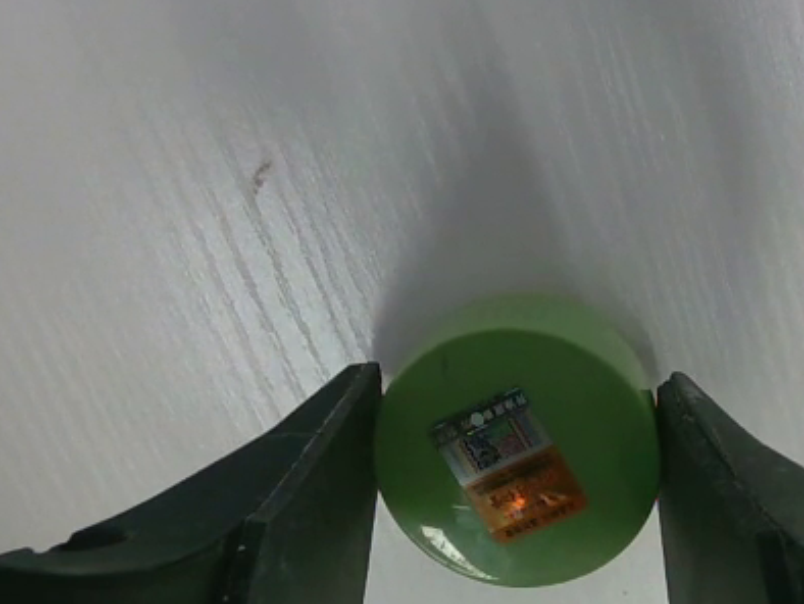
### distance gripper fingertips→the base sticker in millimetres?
Roughly 23mm.

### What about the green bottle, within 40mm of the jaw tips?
Yep.

